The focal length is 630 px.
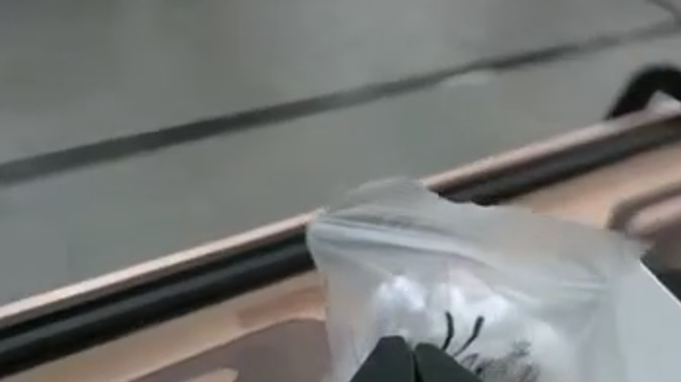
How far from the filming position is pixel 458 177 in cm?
44.0

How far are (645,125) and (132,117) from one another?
5.249ft

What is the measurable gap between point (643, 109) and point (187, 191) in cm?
129.3

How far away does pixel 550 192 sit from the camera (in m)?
0.46

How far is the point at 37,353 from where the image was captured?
303 mm

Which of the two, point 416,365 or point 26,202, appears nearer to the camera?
point 416,365

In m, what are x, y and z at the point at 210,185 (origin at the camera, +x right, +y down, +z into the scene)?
(-0.345, -0.012, 1.685)

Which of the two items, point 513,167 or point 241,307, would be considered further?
point 513,167

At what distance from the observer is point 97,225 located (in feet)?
5.00

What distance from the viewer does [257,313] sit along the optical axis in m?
0.34

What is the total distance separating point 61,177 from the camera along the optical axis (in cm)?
163.3

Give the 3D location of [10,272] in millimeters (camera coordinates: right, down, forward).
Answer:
(-733, 182, 1388)

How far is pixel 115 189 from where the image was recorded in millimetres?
1631

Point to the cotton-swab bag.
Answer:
(480, 322)

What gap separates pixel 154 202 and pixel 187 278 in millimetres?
1328

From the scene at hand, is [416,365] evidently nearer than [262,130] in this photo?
Yes

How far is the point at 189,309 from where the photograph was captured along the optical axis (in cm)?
34.0

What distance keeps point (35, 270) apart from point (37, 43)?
981 millimetres
